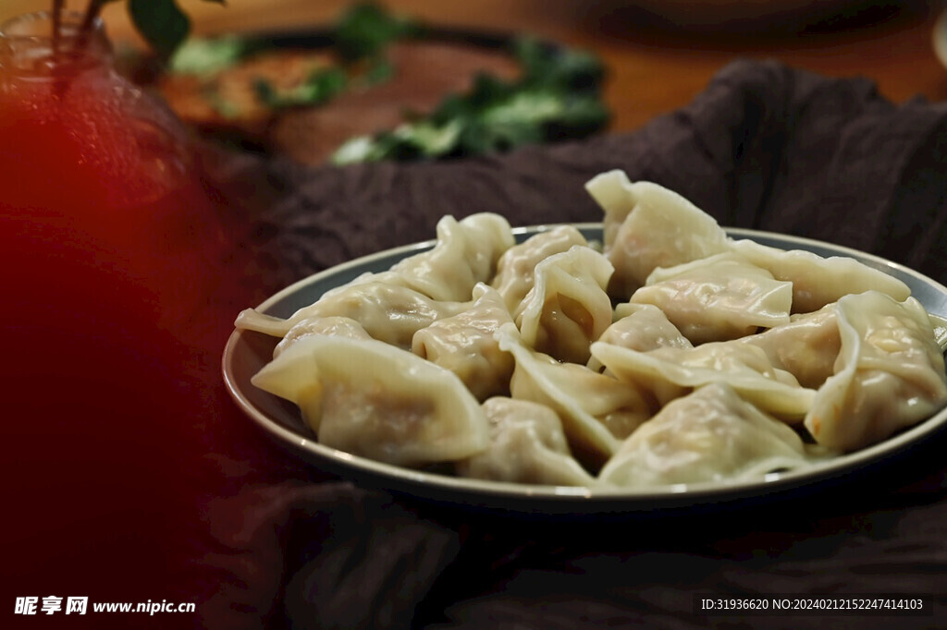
Checking: how far is the blurred green herb at (499,112) from my camera right now?
A) 148.4 centimetres
B) 78.0 centimetres
B

Measure how much further back the steamed dumpling at (365,309) is relative to point (355,510).
A) 11.8 centimetres
B) 36.7 centimetres
C) 20.8 centimetres
D) 6.7 centimetres
D

How far off is point (719,410) from whoever took this picture?
A) 59.9 centimetres
B) 28.6 centimetres
C) 19.7 centimetres
D) 41.4 centimetres
D

Find the distance between point (409,211) and the camera.
A) 106.1 centimetres
B) 61.7 centimetres
B

Is point (248,386) less than 20 centimetres out from the lens?
A) No
B) Yes
A

